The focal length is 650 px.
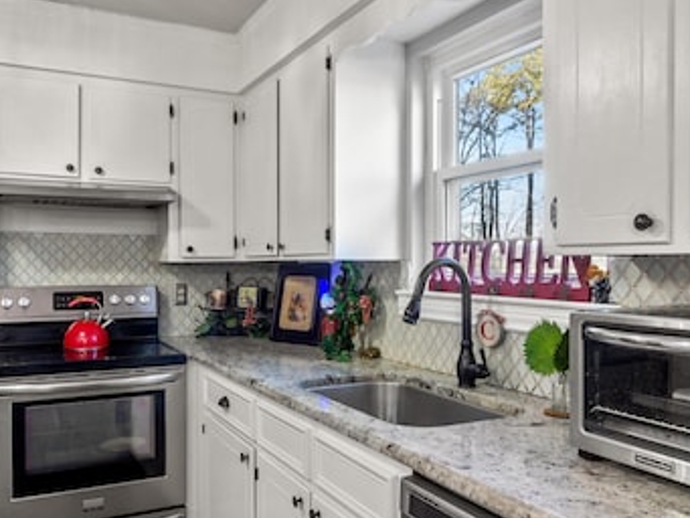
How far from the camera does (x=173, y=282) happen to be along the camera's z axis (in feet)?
11.6

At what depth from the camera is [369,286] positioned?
2822mm

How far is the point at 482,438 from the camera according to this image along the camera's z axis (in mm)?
1499

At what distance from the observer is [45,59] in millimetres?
2966

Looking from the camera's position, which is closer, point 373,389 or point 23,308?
point 373,389

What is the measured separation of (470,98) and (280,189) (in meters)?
0.94

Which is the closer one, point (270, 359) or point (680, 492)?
point (680, 492)

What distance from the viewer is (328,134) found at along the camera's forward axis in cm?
254

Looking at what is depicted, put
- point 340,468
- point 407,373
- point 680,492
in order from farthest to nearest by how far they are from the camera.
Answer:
1. point 407,373
2. point 340,468
3. point 680,492

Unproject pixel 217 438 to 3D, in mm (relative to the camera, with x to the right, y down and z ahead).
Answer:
(-511, 716, 2580)

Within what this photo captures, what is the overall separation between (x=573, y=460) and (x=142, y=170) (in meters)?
2.51

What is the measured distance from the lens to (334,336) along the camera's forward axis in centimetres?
270

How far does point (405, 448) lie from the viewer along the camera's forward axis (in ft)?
4.65

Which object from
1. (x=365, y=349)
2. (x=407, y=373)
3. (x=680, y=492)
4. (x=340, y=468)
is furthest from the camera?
(x=365, y=349)

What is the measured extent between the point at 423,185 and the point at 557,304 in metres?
0.87

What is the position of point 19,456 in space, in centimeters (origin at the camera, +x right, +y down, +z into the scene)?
(-128, 78, 252)

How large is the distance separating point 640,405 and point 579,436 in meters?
0.13

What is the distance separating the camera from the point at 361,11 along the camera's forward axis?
2.28 m

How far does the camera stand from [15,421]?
251cm

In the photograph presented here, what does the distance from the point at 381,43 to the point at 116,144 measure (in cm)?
140

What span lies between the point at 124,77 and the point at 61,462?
1785mm

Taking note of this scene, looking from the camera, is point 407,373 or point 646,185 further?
point 407,373

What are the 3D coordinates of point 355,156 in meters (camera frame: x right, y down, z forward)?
(0.04, -0.39, 2.51)
